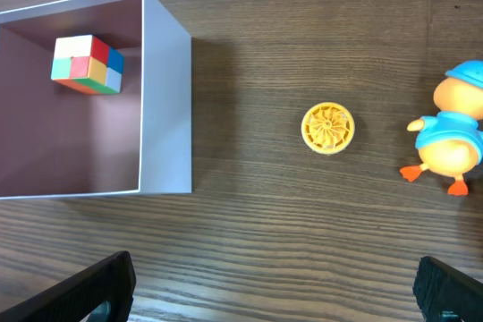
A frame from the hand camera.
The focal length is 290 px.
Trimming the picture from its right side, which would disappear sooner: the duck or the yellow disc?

The duck

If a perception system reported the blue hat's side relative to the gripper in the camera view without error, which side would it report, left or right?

Right

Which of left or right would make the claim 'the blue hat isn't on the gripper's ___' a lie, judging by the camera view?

Right

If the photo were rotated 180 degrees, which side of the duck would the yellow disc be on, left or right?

Right

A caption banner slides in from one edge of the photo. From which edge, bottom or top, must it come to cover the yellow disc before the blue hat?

Bottom

